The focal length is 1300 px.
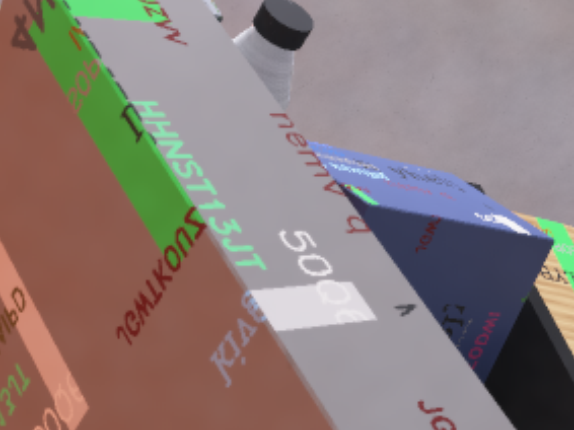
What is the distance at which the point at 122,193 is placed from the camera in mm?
322

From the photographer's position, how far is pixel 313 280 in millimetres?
304

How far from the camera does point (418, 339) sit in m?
0.308

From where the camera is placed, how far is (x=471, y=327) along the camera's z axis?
638 mm

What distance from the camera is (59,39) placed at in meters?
0.341
